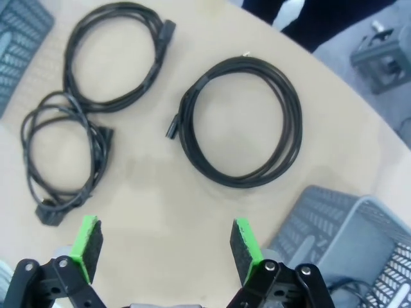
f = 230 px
[INFO] point column 366, row 168 distance from lens: 33 cm.
[INFO] range to the desk located at column 161, row 186: 31 cm.
[INFO] point column 220, row 50 camera depth: 30 cm.
[INFO] distance from the desk located at column 161, row 186 to point column 220, row 50: 20 cm.
